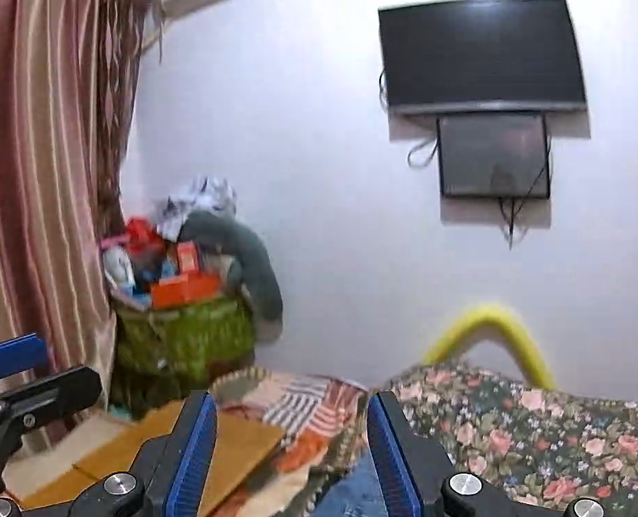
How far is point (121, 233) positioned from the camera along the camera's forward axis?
1986 millimetres

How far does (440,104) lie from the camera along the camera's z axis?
1.41 m

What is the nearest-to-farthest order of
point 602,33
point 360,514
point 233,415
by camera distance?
point 360,514 < point 233,415 < point 602,33

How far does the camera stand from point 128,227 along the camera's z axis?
2.04 metres

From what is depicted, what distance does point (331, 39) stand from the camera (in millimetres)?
1606

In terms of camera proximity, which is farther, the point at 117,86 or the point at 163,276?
the point at 117,86

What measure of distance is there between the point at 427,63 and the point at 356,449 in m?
1.29

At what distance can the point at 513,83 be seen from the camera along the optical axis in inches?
50.55

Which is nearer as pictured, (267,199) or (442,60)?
(442,60)

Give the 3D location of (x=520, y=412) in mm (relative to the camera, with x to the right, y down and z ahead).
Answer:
(403, 292, 734)

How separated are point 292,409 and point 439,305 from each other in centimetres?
78.8

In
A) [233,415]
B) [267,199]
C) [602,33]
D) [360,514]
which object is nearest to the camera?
[360,514]

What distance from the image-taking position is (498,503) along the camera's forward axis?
0.07 m

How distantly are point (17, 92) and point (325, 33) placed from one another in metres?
1.31

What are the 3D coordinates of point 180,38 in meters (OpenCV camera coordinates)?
(-0.684, -1.151, 1.913)

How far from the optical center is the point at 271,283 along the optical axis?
70.48 inches

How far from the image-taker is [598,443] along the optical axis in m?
0.61

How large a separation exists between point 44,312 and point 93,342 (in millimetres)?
256

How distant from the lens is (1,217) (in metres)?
1.32

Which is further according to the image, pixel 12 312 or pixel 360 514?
pixel 12 312

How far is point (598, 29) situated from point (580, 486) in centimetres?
150.5

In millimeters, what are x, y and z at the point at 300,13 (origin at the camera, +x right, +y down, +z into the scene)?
(-64, -1072, 1639)

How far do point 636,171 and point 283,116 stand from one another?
1.43 metres
